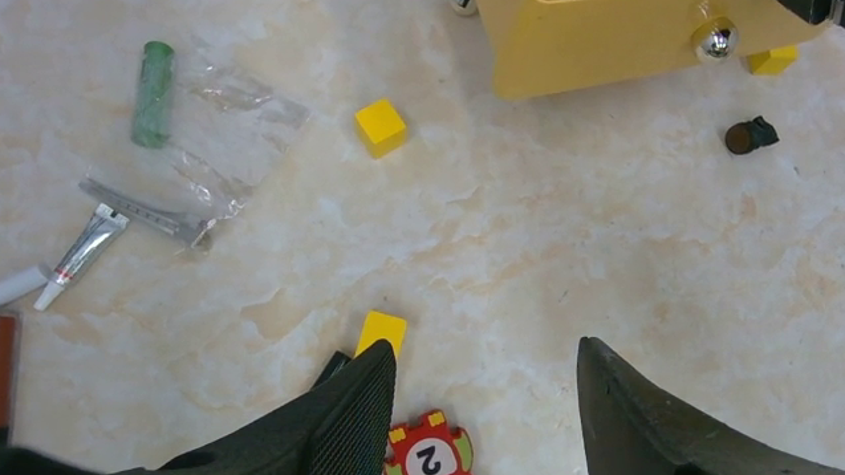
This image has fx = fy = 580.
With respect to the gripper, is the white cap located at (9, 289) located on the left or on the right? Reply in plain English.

To line up with the white cap located at (9, 289), the gripper must shift left.

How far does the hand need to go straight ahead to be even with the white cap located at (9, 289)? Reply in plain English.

The along-axis distance from the fingertips to the white cap located at (9, 289) works out to 123 millimetres.

